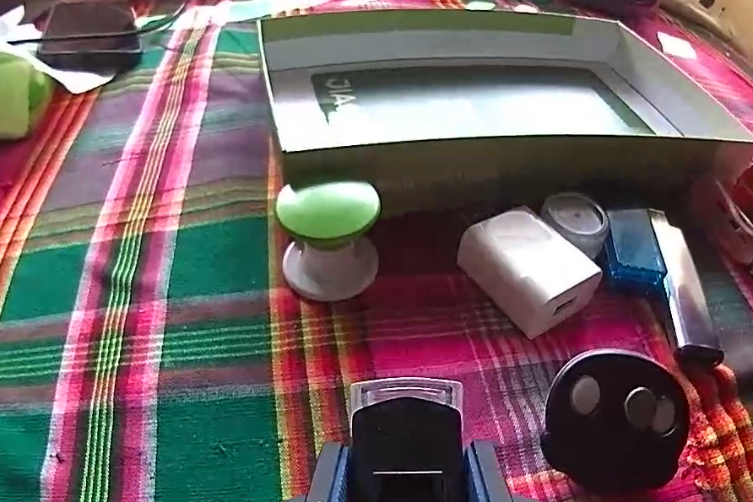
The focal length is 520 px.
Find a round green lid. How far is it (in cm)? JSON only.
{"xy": [321, 212], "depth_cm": 15.8}
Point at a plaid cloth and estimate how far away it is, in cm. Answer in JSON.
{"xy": [67, 375], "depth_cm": 14.9}
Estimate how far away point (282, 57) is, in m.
0.27
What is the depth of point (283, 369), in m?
0.16
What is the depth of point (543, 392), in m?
0.16
